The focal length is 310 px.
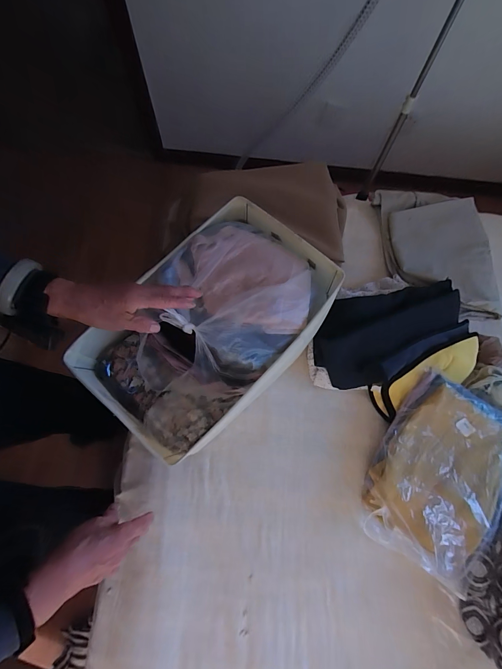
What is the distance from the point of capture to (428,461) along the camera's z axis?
25.19 inches

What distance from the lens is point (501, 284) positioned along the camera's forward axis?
32.52 inches

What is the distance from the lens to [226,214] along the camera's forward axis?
2.133 feet

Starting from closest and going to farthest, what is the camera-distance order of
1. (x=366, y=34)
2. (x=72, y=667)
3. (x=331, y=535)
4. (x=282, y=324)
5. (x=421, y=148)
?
(x=282, y=324) → (x=331, y=535) → (x=366, y=34) → (x=72, y=667) → (x=421, y=148)

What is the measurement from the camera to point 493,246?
848mm

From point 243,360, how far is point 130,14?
124.8 centimetres

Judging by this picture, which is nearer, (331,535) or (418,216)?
(331,535)

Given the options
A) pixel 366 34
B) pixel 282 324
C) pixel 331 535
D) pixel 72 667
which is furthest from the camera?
pixel 72 667

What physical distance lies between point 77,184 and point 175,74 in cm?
83.3

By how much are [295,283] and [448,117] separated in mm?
1098

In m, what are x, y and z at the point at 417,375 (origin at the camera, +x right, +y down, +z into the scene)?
(0.362, 0.089, 0.681)

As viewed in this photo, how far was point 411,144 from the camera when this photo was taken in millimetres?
1267

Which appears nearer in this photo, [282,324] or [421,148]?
[282,324]

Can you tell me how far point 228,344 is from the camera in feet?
1.783

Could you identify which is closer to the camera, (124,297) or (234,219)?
(124,297)

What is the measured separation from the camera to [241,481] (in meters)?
0.660

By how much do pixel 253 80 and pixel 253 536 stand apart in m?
1.316

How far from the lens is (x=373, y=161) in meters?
1.287

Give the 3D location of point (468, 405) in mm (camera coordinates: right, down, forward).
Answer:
(449, 146, 645)

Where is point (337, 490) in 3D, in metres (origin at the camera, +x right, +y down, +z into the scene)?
(0.182, 0.329, 0.662)

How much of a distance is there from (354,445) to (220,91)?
1.266 m

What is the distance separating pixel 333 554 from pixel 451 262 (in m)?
0.729

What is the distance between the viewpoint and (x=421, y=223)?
816 millimetres
